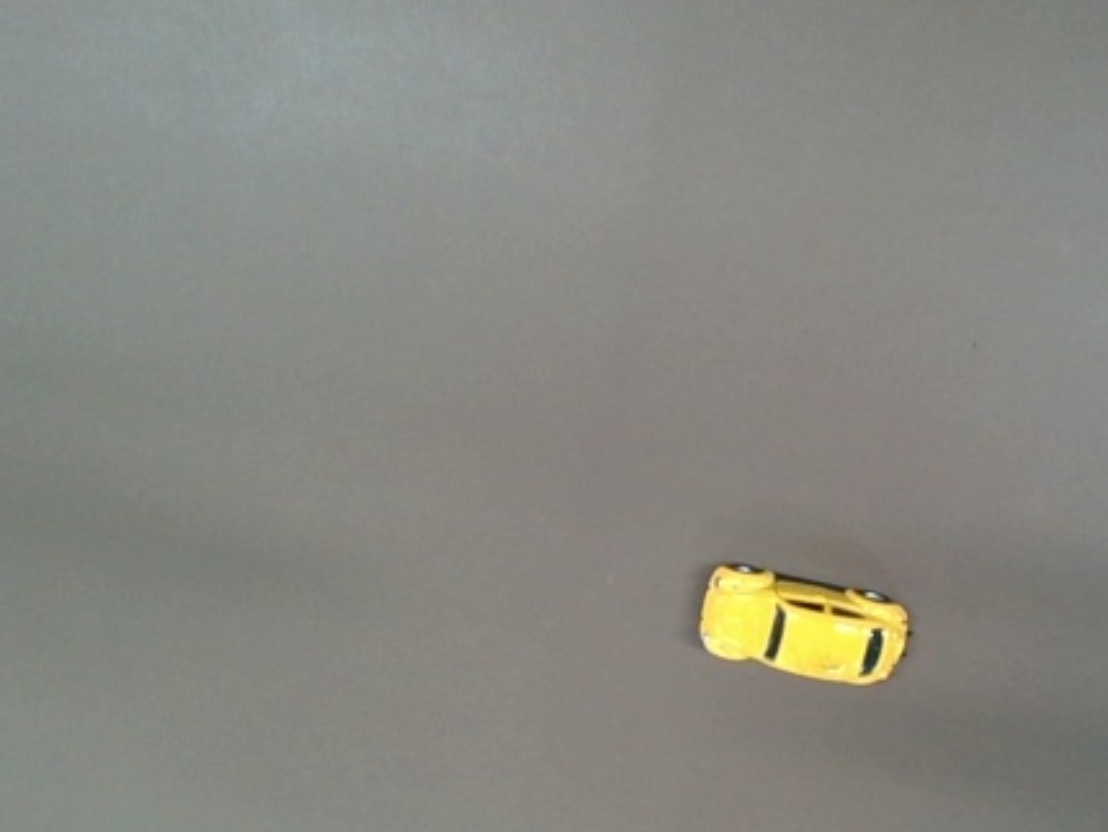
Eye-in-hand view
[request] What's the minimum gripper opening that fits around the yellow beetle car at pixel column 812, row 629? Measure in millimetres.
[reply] 47 millimetres.
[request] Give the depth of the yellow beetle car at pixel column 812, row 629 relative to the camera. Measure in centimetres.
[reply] 49.0 centimetres.
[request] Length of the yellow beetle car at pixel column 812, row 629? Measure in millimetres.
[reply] 104 millimetres.
